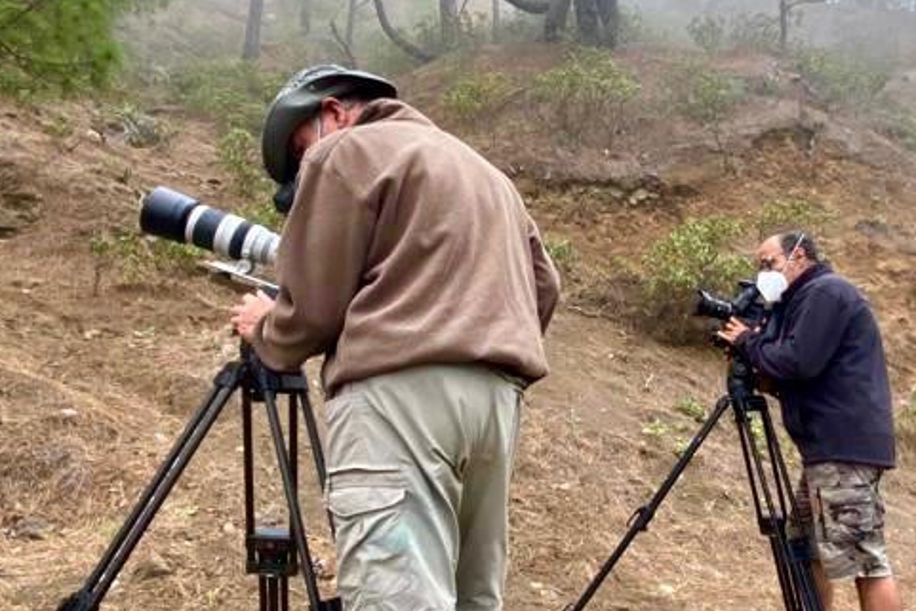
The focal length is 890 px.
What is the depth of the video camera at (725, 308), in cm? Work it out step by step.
Endpoints: (694, 304), (768, 311)
True size: about 30.7 cm
Apparent size = sqrt((768 - 694)^2 + (311 - 304)^2) = 74 px
Depth = focal length * true size / apparent size = 890 * 30.7 / 74 = 369.2 cm
